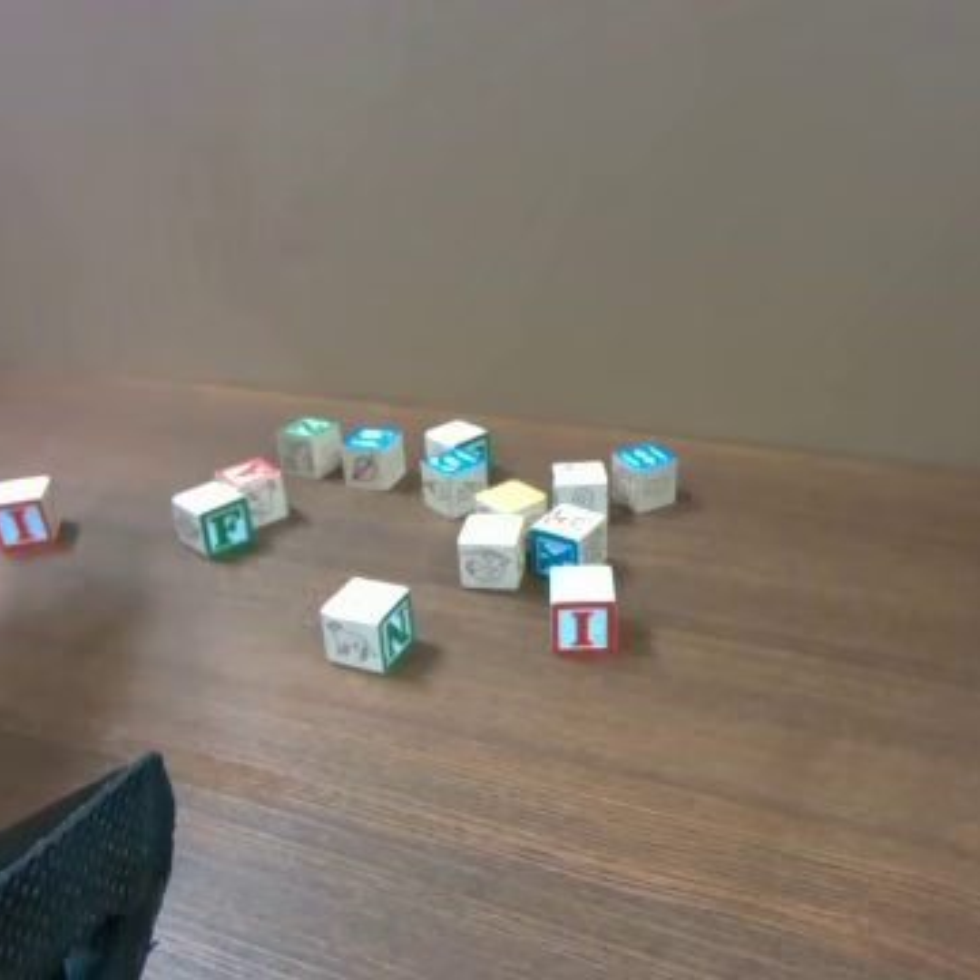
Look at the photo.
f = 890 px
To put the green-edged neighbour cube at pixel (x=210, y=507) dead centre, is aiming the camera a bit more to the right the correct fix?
no
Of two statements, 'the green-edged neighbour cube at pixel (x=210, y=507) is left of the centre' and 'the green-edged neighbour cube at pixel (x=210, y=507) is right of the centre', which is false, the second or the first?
the second
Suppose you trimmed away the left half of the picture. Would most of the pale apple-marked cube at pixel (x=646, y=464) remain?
yes
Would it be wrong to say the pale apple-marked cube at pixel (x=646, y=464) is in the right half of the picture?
no
